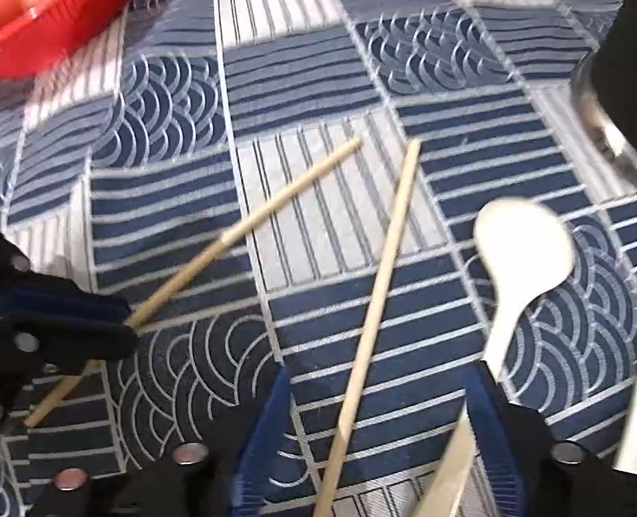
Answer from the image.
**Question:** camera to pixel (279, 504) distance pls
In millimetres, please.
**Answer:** about 129 mm

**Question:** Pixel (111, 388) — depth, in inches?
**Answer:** about 5.9 in

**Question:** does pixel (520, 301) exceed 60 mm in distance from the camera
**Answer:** yes

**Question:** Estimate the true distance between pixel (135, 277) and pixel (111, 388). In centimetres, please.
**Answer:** about 4.7 cm

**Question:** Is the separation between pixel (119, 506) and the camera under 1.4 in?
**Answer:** no

